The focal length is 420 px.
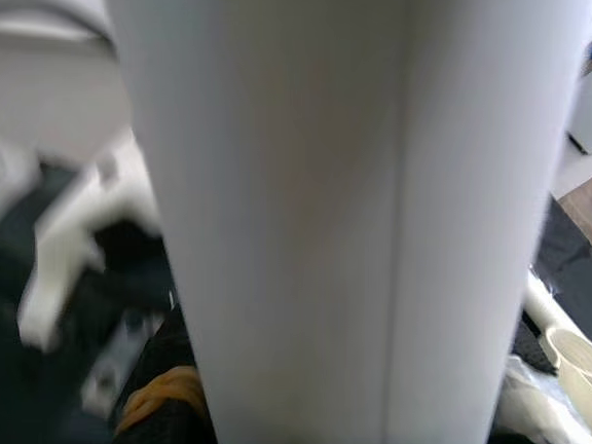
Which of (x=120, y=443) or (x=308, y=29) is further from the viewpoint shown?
(x=120, y=443)

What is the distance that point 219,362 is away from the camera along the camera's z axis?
6.6 cm

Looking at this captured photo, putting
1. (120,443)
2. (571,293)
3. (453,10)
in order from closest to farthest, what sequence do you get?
1. (453,10)
2. (120,443)
3. (571,293)

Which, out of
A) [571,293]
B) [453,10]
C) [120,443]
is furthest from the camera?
[571,293]

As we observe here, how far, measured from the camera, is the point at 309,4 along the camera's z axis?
4.1 centimetres

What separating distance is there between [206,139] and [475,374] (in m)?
0.053

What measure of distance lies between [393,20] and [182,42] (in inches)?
0.90

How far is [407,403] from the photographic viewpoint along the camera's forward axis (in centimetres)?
6.3

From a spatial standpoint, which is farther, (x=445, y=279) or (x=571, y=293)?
(x=571, y=293)

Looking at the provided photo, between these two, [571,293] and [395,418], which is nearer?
[395,418]

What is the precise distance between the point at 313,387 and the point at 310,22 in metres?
0.049

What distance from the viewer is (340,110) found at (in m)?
0.045

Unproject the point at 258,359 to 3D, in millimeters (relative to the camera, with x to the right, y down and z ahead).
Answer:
(-5, 20, 61)

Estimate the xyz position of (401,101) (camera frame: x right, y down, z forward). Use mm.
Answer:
(11, -13, 45)

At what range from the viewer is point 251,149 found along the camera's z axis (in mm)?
48

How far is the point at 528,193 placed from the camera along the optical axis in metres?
0.052

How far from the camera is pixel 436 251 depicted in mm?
51

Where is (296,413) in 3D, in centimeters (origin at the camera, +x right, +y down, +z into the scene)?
(0.0, 3.0, 6.5)

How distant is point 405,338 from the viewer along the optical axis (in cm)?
5.7

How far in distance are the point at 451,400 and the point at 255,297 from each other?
1.39 inches

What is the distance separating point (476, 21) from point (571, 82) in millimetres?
15

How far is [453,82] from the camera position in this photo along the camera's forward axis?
4.4 cm
